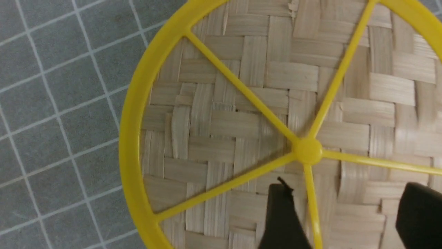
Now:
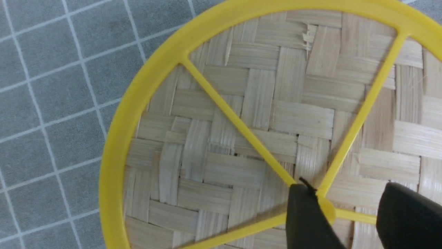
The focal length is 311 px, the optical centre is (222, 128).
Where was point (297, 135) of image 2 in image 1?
[288, 89]
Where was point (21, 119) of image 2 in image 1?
[37, 108]
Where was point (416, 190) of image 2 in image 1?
[393, 132]
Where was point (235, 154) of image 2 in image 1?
[236, 110]
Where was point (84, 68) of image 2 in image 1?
[94, 59]
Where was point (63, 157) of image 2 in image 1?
[77, 143]
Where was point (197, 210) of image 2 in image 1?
[206, 162]
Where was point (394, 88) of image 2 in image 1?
[368, 45]
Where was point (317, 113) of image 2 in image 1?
[305, 70]
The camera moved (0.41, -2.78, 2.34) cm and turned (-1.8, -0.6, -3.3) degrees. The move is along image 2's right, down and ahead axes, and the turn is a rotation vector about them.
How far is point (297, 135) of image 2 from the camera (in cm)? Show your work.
Match in image 1: (288, 89)
Lens distortion: small
Without the rotation = (288, 89) rotated by (1.8, 0.6, 3.3) degrees = (294, 83)
Disparity in y = 83 - 135 = -52 px
Pixels from centre = 83 - 128 = -45 px
Depth = (focal length × move down - pixels from centre × move ahead) / disparity = (311 × (-2.78) - (-45) × 2.34) / (-52) = (-864.58 - (-105.3)) / (-52) = -759.28 / (-52) = 14.6 cm
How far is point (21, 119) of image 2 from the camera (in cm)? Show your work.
Match in image 1: (37, 108)
Lens distortion: small
Without the rotation = (37, 108) rotated by (1.8, 0.6, 3.3) degrees = (43, 88)
Disparity in y = 88 - 119 = -31 px
Pixels from centre = 88 - 128 = -40 px
Depth = (focal length × move down - pixels from centre × move ahead) / disparity = (311 × (-2.78) - (-40) × 2.34) / (-31) = (-864.58 - (-93.6)) / (-31) = -770.98 / (-31) = 24.9 cm
